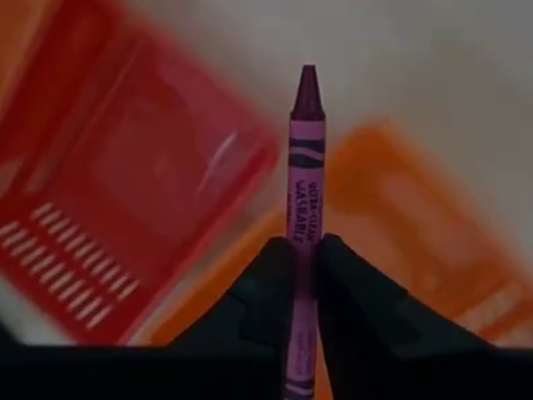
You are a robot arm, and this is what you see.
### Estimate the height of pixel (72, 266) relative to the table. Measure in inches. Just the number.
1.2

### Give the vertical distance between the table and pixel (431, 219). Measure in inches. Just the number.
0.0

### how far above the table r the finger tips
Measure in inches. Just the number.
4.4

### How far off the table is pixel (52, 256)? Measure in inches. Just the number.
1.4

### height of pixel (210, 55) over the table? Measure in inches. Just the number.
0.0

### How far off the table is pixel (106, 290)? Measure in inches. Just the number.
1.0

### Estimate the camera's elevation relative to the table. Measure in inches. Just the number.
8.3

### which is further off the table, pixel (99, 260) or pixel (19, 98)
pixel (19, 98)

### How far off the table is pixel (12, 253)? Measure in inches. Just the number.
1.9

